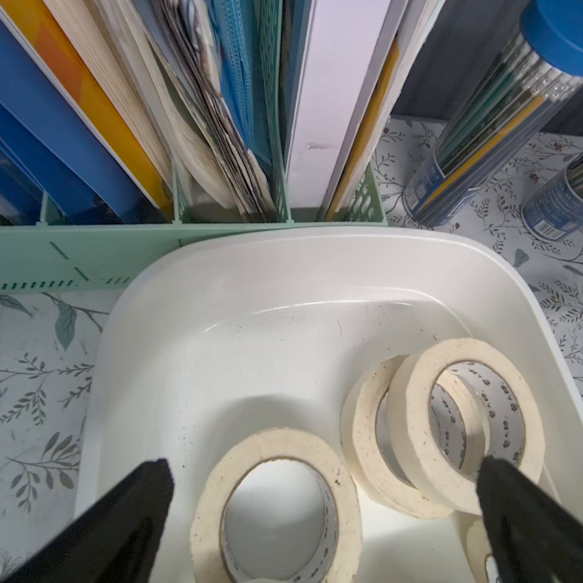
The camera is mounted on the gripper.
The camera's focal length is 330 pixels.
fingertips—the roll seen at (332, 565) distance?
The fingertips are 17.1 cm from the roll seen at (332, 565).

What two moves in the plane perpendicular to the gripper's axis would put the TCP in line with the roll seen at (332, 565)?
The in-plane displacement from the gripper axis to the roll seen at (332, 565) amounts to 0.8 cm to the right and 16.2 cm down.

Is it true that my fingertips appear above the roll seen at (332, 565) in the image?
Yes.

